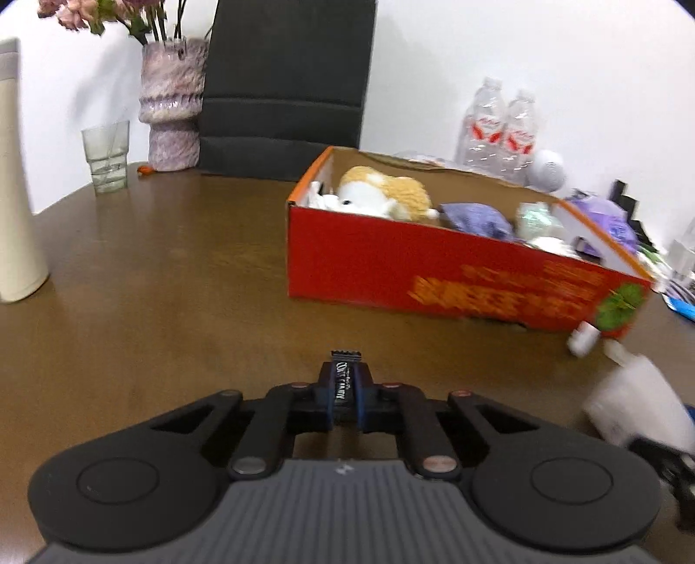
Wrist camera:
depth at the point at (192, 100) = 42.0 cm.
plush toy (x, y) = (386, 195)
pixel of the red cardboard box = (434, 269)
